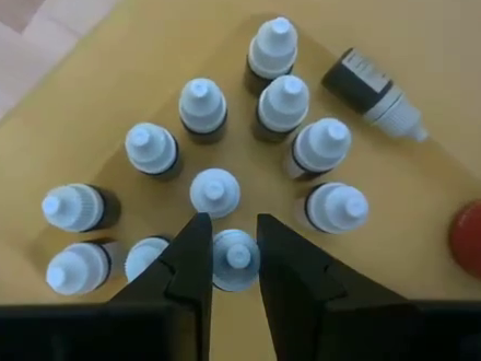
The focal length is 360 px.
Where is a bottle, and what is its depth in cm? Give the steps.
Position in the image: (82, 209)
Opposite edges: (81, 184), (81, 231)
Size in pixels = 231 − 184 = 47 px
Real size ≈ 1.7 cm
Distance = focal length × real size ÷ size in pixels = 360 × 1.7 ÷ 47 = 13.0 cm
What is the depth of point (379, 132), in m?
0.159
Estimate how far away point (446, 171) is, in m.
0.155
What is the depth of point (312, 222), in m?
0.130
